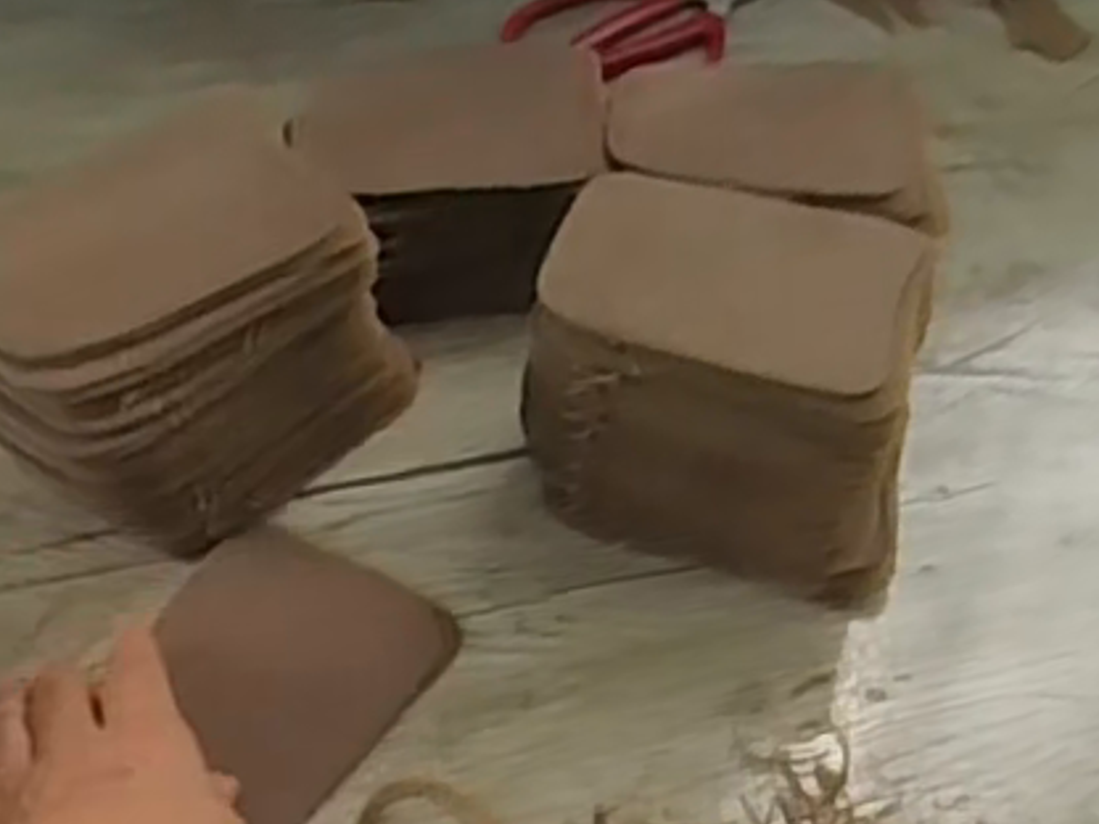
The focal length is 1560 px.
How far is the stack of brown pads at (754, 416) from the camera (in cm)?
54.2
